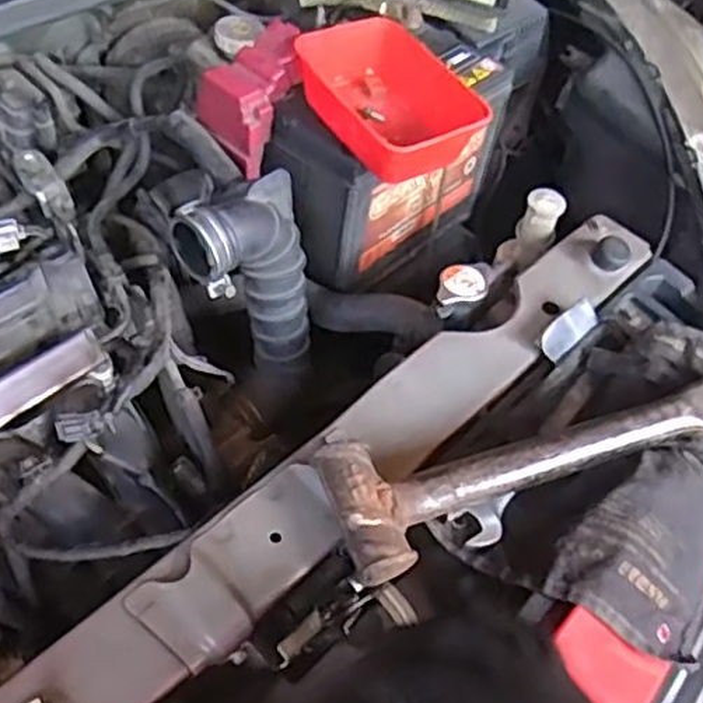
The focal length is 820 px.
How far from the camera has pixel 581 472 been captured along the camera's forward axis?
595 mm

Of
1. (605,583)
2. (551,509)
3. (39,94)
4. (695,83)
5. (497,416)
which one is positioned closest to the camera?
(605,583)

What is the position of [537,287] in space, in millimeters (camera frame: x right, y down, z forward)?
(166, -57, 739)

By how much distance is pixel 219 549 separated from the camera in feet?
1.774

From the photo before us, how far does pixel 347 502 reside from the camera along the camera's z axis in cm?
53.1

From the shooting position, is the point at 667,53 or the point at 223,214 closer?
the point at 223,214

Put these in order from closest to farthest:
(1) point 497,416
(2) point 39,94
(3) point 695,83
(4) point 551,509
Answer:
(4) point 551,509, (1) point 497,416, (2) point 39,94, (3) point 695,83

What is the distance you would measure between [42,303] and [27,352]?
0.045 metres

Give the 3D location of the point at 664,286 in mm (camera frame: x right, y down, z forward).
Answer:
(293, -61, 774)

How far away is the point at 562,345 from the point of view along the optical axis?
0.689 m

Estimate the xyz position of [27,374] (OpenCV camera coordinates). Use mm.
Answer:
(-262, 19, 660)

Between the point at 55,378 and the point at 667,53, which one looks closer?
the point at 55,378

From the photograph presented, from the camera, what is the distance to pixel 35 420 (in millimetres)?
692

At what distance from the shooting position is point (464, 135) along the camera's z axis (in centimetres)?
70.2

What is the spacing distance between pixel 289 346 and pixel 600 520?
341mm

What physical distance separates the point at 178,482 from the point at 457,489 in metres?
0.250

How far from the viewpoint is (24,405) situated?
661mm

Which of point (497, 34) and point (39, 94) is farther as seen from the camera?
point (497, 34)

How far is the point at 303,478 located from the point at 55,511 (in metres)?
0.200

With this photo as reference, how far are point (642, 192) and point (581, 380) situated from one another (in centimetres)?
31.0

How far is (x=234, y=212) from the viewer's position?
0.665 meters

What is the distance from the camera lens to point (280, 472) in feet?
1.892

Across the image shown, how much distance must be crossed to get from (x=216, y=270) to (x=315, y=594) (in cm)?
26.1
